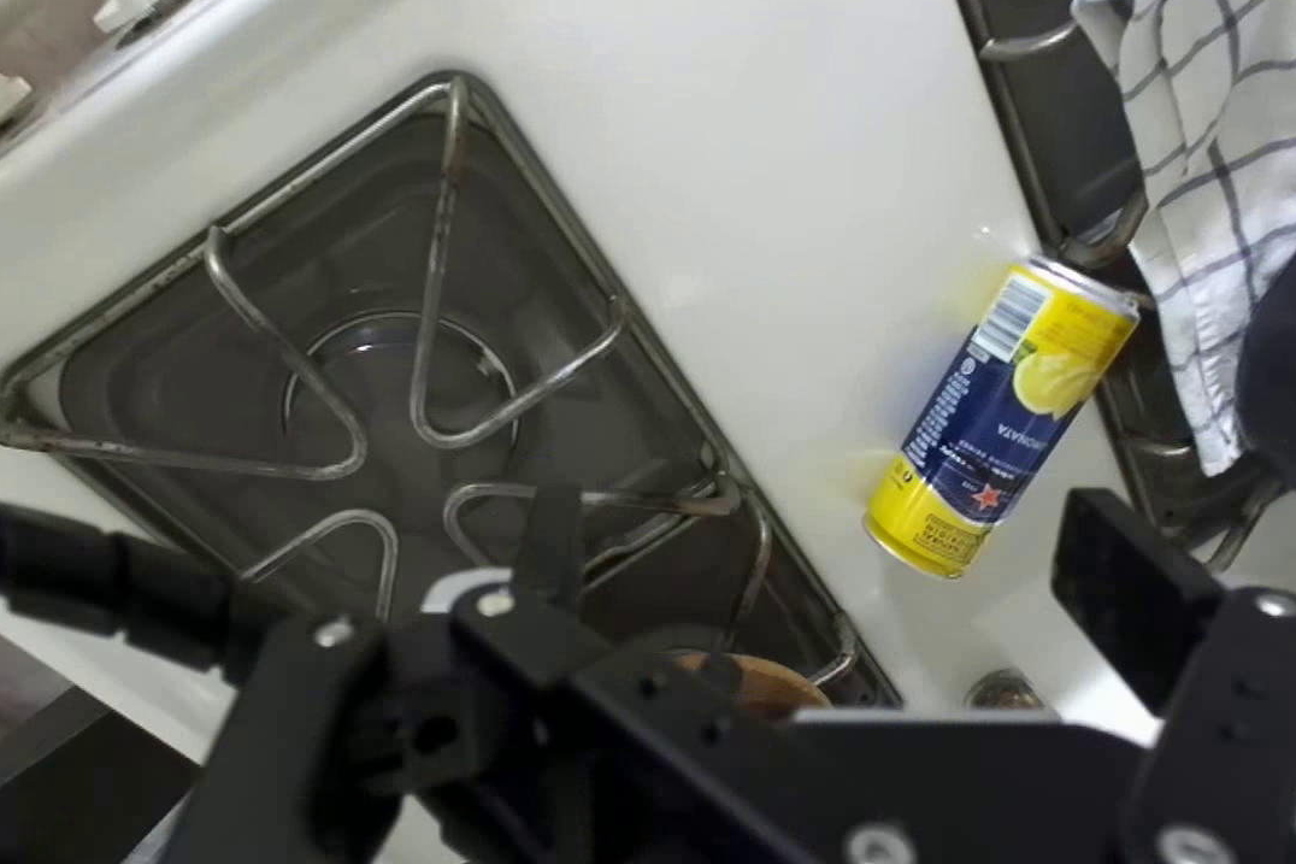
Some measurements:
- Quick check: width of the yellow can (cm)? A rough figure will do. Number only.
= 6
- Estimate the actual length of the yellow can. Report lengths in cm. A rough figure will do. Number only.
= 15
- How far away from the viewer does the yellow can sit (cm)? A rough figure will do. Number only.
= 38
